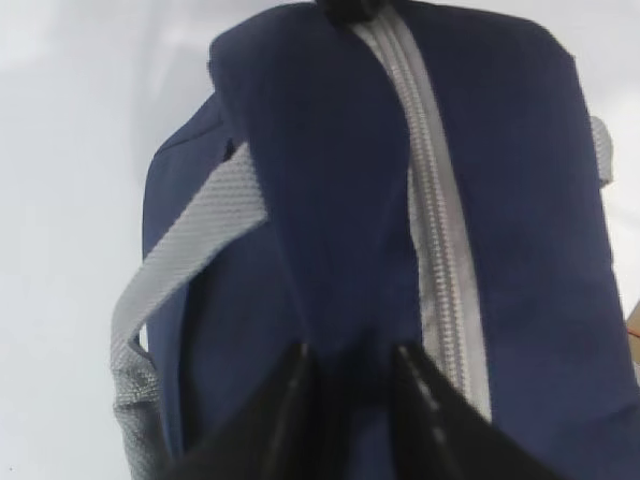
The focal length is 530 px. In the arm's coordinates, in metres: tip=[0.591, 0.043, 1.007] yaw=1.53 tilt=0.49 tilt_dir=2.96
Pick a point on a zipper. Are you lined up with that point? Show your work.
Zipper: at (430, 215)
Spot straight below the gripper: (353, 379)
Gap right in the image ≈ 0.018 m
Gap up in the image ≈ 0.037 m
Image right, in the arm's axes = (cos(yaw), sin(yaw)) = (cos(1.53), sin(1.53)) = (0.041, 0.999)
Image up, in the arm's axes = (-sin(yaw), cos(yaw)) = (-0.999, 0.041)
Move = gap right * image right + gap up * image up = 0.018 * (0.041, 0.999) + 0.037 * (-0.999, 0.041) = (-0.036, 0.019) m
New position = tip + move = (0.591, 0.043) + (-0.036, 0.019) = (0.555, 0.062) m
Distance to move = sqrt((-0.036)^2 + 0.019^2) = 0.041 m
Lined up (within 0.02 m)? 0.041 >= 0.02, so no
